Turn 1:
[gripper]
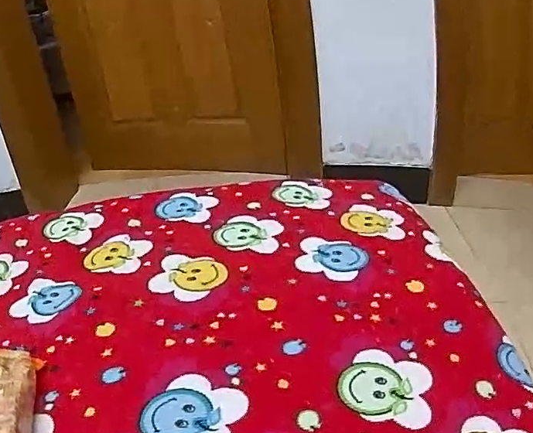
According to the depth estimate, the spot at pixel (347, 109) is 1.38 m from the camera.
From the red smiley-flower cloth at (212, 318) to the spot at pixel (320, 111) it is 1.26 m.
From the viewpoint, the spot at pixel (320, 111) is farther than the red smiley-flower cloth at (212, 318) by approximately 1.19 m.
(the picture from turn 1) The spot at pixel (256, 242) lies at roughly 0.26 m from the camera.
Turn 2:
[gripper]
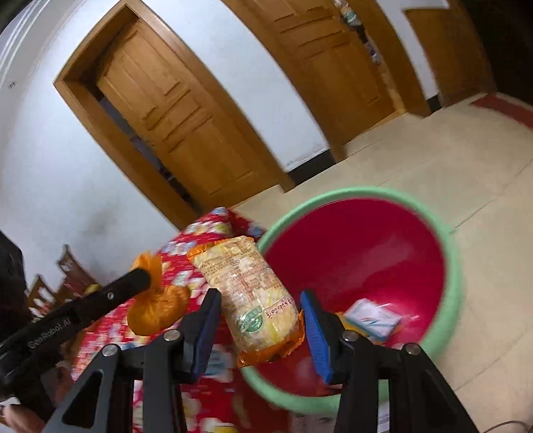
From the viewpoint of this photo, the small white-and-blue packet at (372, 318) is 0.31 m away.
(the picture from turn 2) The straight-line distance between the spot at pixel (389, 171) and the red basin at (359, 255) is 1.03 m.
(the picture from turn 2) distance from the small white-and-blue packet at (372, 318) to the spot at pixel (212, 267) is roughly 0.32 m
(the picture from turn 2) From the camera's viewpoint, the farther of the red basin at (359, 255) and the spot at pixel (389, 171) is the spot at pixel (389, 171).
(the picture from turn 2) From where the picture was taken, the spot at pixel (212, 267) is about 0.13 m away.
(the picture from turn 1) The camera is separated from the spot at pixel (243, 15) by 1.45 m.
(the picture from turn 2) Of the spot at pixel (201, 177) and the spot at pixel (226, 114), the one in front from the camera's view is the spot at pixel (226, 114).
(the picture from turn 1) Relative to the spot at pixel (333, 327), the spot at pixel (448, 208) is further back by 1.30 m.
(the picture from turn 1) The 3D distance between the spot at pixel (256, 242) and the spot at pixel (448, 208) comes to 1.38 m.
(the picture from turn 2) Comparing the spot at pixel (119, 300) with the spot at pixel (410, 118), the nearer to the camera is the spot at pixel (119, 300).
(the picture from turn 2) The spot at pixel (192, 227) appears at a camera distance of 0.46 m.
